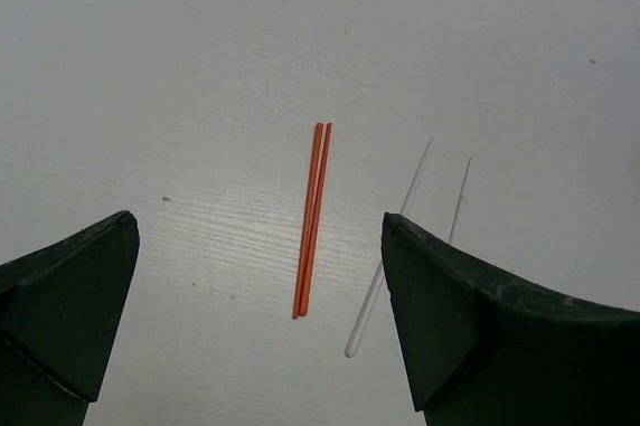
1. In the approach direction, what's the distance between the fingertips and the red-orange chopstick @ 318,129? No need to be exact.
23 cm
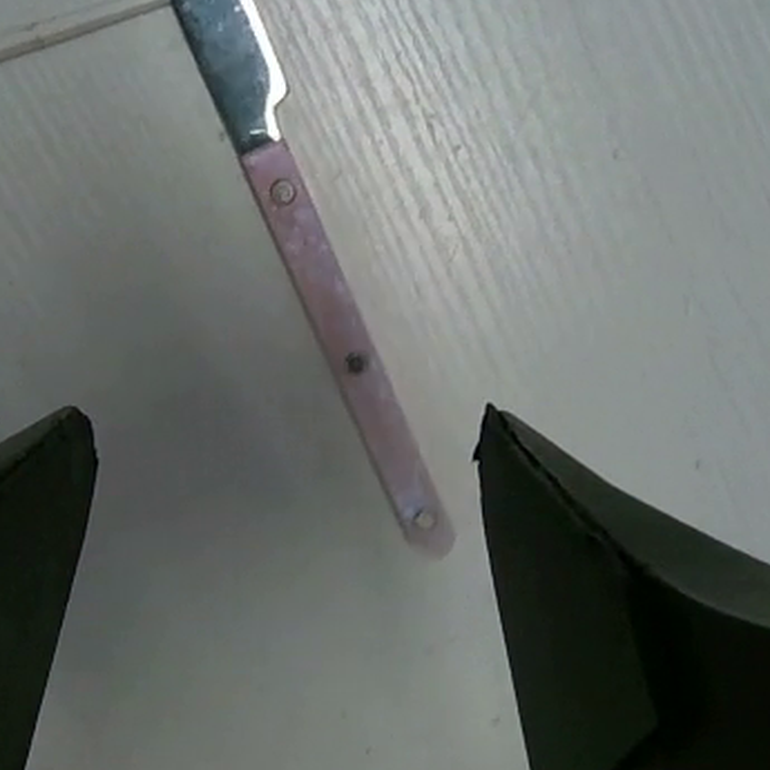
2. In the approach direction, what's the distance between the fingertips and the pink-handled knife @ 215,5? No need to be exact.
11 cm
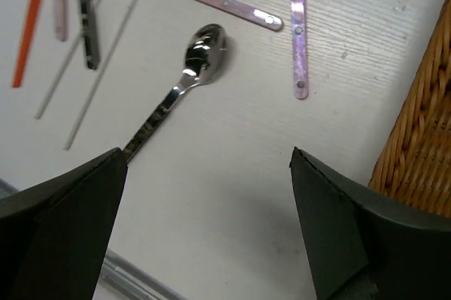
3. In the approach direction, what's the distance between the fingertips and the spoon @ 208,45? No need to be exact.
14 cm
